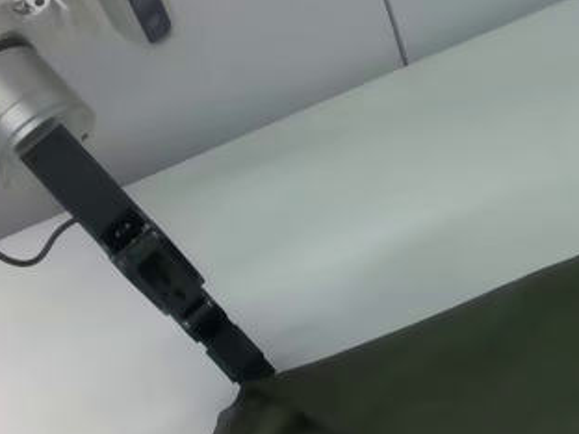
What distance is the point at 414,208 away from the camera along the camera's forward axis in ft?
2.172

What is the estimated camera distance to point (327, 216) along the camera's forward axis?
0.694 m

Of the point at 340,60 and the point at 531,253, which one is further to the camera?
the point at 340,60

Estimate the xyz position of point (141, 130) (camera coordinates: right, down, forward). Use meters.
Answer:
(-0.112, -0.066, 0.864)

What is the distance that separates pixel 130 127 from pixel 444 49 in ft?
0.834

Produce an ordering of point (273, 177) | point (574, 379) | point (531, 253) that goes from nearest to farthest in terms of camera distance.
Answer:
point (574, 379)
point (531, 253)
point (273, 177)

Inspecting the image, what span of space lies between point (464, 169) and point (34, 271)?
0.973ft

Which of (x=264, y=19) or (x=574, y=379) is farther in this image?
(x=264, y=19)

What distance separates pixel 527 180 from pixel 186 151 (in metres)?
0.322

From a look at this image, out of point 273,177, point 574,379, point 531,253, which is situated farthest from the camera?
point 273,177

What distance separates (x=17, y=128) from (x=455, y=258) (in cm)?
24.3

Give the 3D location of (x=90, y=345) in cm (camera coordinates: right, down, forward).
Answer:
(-11.3, 7.3, 65.5)

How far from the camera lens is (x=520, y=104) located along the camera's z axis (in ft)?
2.414

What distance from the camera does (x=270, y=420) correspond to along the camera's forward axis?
52.2 cm

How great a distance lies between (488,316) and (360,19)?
0.390m

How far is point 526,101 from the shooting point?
73.9 centimetres

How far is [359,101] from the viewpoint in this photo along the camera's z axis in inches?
32.95

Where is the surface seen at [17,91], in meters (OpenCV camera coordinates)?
(-0.113, -0.053, 0.480)

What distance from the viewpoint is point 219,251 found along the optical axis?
701 mm

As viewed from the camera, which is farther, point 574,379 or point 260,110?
point 260,110

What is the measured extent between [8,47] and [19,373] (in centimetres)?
23.3

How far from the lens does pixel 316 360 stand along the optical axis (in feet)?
1.846

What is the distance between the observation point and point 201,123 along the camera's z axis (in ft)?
2.862
